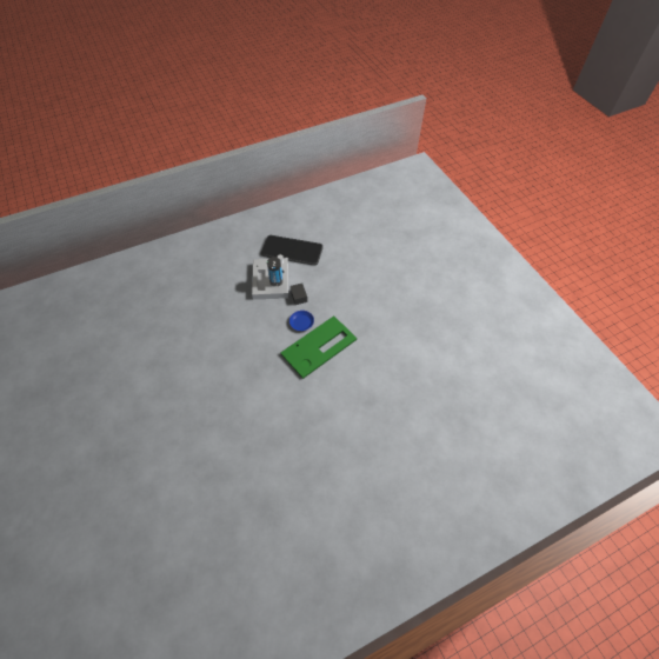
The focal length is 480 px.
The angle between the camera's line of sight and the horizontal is 57 degrees.
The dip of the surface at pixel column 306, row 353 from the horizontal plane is 1 degree.
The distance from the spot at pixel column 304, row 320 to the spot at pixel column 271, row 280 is 4.7 in.
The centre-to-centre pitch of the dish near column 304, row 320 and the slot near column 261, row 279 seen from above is 5.6 in.
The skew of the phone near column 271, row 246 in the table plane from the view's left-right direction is 13 degrees.
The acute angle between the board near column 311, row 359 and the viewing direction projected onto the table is 50 degrees.
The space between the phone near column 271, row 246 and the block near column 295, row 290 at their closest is 2.8 in.
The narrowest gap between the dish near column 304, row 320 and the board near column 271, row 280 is 1.9 in.
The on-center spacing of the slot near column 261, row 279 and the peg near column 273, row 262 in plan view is 1.4 in.
